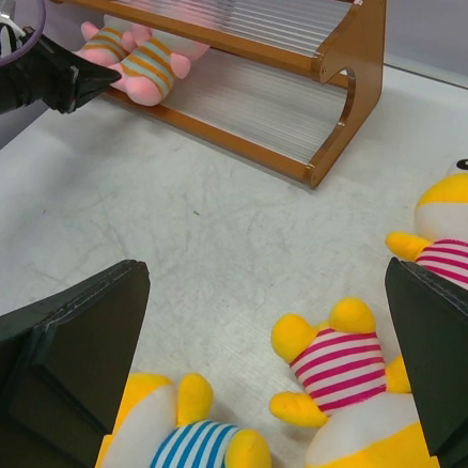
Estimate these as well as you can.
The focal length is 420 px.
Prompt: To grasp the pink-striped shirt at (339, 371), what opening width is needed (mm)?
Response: 76 mm

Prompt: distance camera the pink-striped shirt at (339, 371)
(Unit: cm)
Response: 34.7 cm

